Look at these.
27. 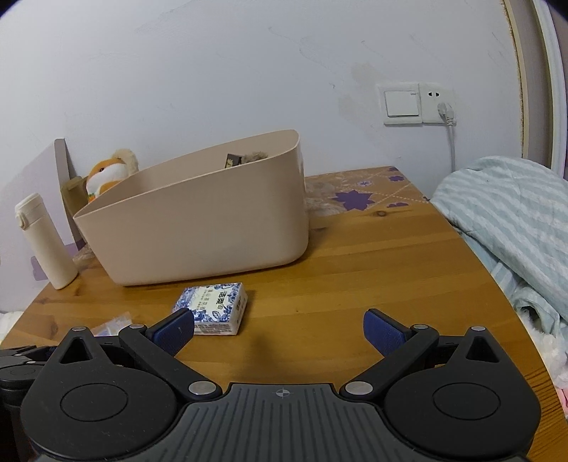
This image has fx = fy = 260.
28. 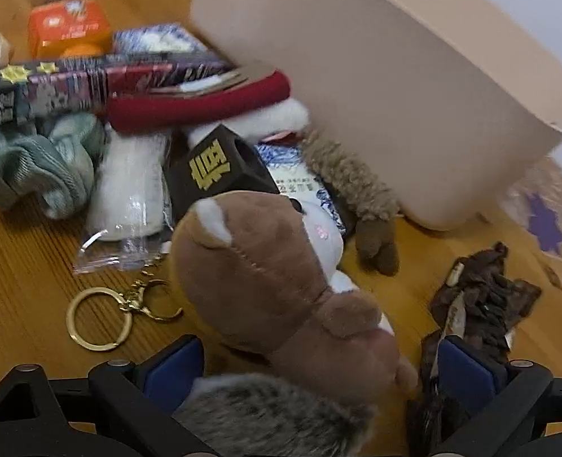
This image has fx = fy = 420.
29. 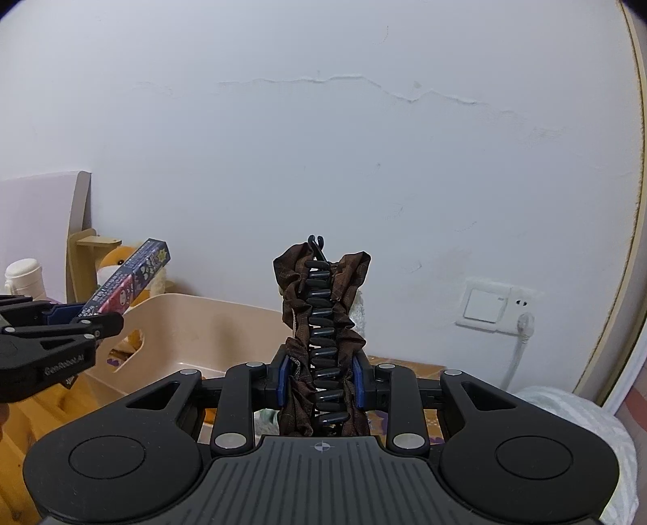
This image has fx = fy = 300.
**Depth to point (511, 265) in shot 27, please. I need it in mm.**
234 mm

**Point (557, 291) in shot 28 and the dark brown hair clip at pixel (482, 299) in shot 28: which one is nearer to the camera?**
the dark brown hair clip at pixel (482, 299) in shot 28

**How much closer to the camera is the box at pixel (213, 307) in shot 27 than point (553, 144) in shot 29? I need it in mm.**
143 mm

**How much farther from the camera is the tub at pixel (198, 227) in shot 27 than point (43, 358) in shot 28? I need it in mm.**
87 mm

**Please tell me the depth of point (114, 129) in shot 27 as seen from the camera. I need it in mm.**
497 mm

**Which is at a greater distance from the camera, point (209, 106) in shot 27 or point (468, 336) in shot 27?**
point (209, 106) in shot 27

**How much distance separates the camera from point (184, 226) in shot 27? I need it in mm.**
243 mm

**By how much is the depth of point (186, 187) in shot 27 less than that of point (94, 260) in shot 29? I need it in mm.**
309 mm

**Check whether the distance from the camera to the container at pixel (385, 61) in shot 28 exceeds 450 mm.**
no

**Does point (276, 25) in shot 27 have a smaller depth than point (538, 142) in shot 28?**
no

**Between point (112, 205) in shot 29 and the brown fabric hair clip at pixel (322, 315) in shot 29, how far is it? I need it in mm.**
614 mm

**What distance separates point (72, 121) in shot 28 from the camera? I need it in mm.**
198 mm

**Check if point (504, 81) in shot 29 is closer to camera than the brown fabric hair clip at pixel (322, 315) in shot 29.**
no

